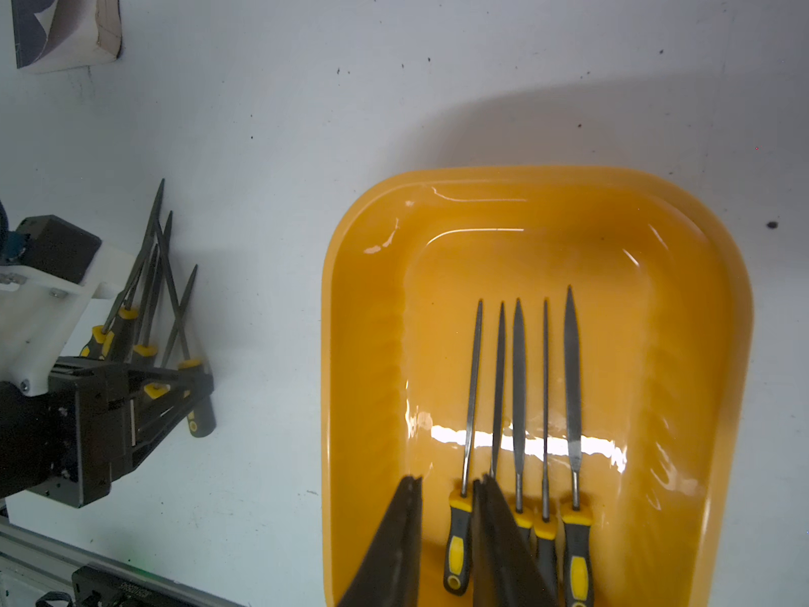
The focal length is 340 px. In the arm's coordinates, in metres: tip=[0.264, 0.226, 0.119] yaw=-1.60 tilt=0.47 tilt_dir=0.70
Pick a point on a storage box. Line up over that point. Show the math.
Storage box: pixel (338, 368)
Where the gripper would land: (501, 371)
Gap right in the image ≈ -0.073 m
Gap up in the image ≈ 0.011 m
Image right, in the arm's axes = (cos(yaw), sin(yaw)) = (cos(-1.60), sin(-1.60)) = (-0.029, -1.000)
Image up, in the arm's axes = (-sin(yaw), cos(yaw)) = (1.000, -0.029)
Move = gap right * image right + gap up * image up = -0.073 * (-0.029, -1.000) + 0.011 * (1.000, -0.029) = (0.013, 0.073) m
New position = tip + move = (0.264, 0.226) + (0.013, 0.073) = (0.277, 0.299) m
Length of the move = sqrt(0.013^2 + 0.073^2) = 0.074 m
Already lined up (within 0.02 m)? 0.074 >= 0.02, so no
